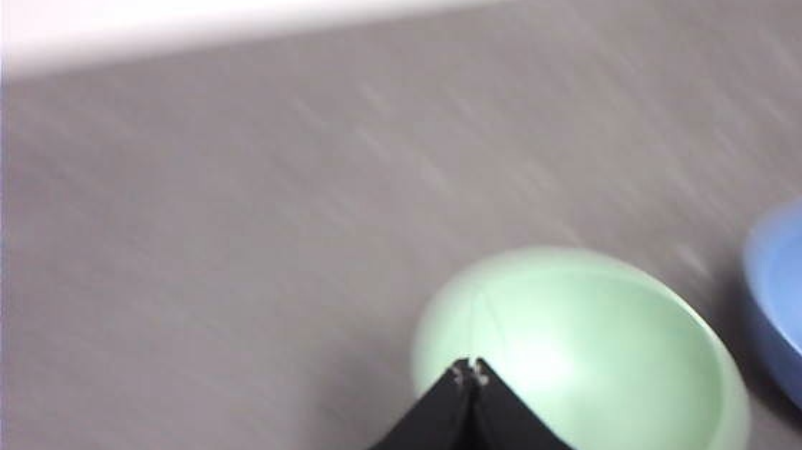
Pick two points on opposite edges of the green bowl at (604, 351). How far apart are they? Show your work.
Physical span: about 21.2 cm
Opposite edges: (442, 290), (748, 435)
Apparent span = sqrt((748 - 442)^2 + (435 - 290)^2) = 339 px
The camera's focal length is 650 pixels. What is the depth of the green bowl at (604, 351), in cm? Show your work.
Distance = focal length * physical span / apparent span = 650 * 21.2 / 339 = 40.6 cm
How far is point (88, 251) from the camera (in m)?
0.502
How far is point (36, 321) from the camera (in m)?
0.450
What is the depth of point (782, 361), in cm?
33.9
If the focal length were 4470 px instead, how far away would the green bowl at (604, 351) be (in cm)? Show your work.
Distance = focal length * physical span / apparent span = 4470 * 21.2 / 339 = 279.5 cm
